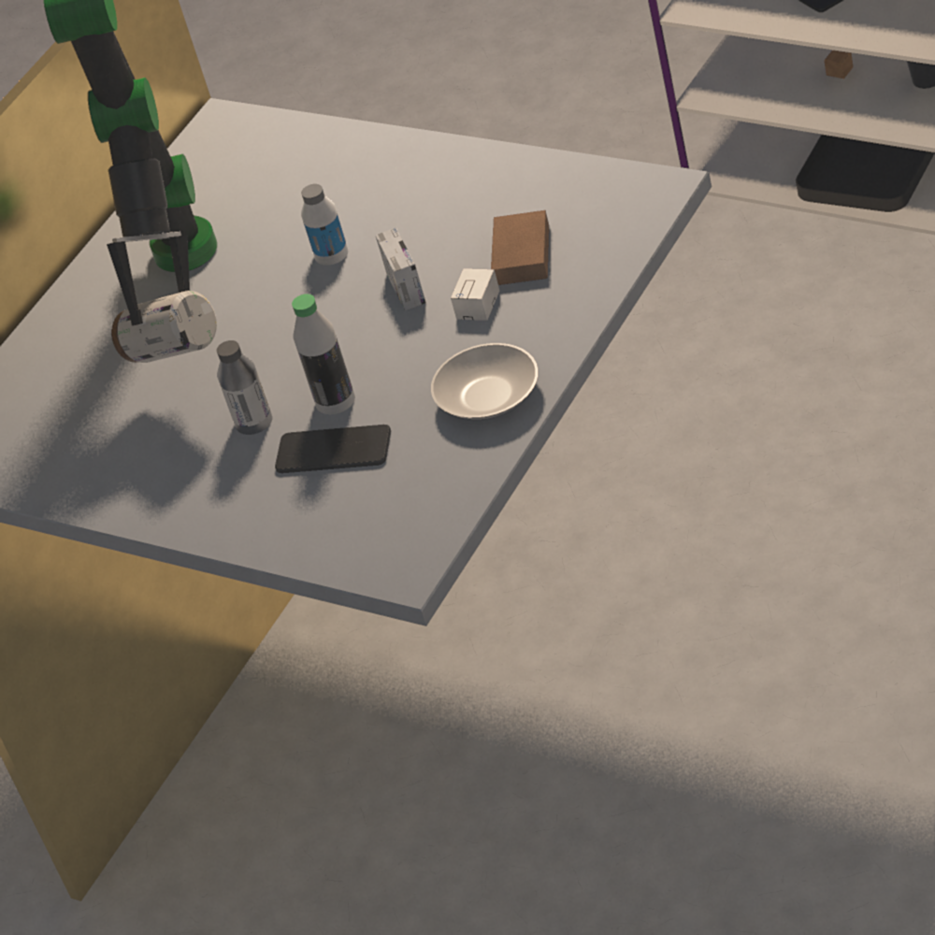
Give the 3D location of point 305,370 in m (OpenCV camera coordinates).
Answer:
(-0.209, -0.125, 3.567)

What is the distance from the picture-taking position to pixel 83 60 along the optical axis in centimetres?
352.7

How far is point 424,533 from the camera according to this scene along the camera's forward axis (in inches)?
134.13

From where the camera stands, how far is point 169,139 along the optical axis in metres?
4.134

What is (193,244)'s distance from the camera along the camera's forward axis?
12.709ft

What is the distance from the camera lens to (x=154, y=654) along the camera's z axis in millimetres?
4356

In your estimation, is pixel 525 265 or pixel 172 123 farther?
pixel 172 123

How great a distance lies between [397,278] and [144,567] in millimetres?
829

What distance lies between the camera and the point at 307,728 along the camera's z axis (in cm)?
446.8

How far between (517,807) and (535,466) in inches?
29.83

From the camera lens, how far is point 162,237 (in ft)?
11.873

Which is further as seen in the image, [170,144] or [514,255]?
[170,144]

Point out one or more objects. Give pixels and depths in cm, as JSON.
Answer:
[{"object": "phone", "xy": [333, 449], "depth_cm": 354.2}]

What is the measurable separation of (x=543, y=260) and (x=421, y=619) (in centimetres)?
61.1

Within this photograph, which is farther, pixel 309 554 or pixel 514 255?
pixel 514 255

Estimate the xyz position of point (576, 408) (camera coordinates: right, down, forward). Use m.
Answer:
(0.192, -0.105, 4.889)

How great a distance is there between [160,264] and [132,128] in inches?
13.66

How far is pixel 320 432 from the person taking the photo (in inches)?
140.58
